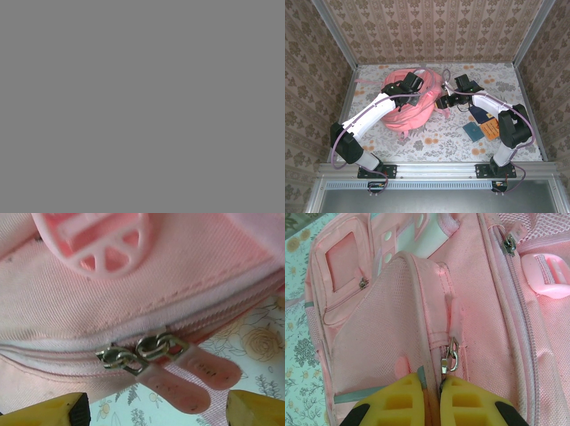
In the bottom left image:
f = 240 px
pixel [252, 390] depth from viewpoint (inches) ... 7.3
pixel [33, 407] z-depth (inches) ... 3.1
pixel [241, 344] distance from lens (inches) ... 7.7
